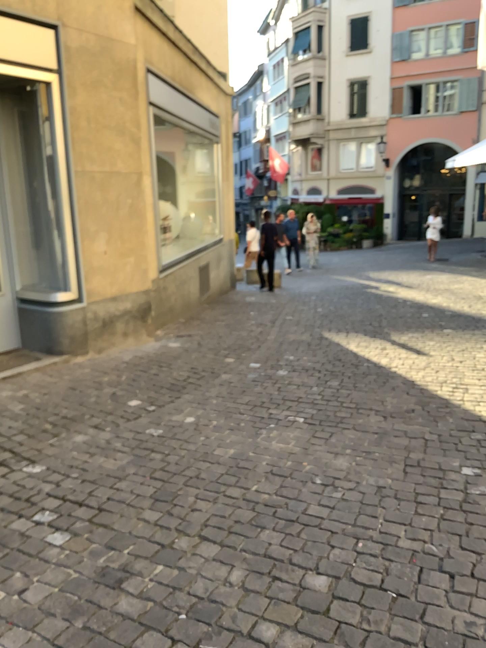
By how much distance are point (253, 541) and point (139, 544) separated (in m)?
0.47

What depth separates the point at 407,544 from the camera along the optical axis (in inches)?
88.2

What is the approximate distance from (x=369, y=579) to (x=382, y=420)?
1.68 meters

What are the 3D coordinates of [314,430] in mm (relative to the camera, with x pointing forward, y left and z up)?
(3434, -452, -713)

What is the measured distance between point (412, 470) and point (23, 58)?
4.16m

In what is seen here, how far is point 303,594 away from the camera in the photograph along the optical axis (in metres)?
1.94

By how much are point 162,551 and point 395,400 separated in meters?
2.34

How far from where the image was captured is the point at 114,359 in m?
4.97

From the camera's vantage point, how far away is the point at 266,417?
12.0 feet

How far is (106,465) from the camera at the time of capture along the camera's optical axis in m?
2.93

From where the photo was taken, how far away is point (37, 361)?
4.81 m

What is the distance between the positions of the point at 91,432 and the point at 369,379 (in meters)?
2.27

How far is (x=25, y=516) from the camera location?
2.44 m

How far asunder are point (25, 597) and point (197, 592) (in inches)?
23.9

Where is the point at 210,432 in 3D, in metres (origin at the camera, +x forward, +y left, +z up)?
(3.38, 0.20, -0.72)

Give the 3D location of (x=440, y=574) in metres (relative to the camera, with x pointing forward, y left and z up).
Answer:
(2.06, -0.75, -0.97)

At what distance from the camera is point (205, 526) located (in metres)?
2.36

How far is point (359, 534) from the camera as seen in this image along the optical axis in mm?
2307
